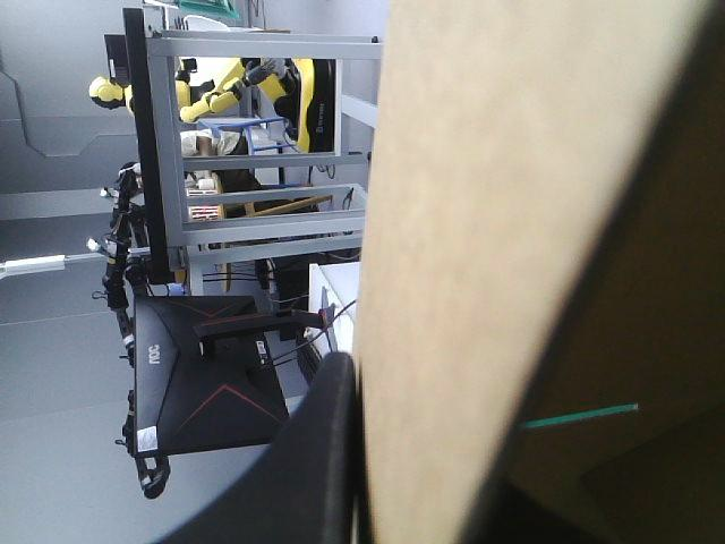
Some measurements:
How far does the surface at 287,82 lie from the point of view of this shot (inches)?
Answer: about 120 in
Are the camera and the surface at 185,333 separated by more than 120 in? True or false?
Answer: false
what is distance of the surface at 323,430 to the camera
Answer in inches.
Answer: about 3 in
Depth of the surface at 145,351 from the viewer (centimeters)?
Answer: about 152 cm
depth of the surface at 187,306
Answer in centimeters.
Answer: about 171 cm
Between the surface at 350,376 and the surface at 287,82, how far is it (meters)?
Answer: about 3.10 m
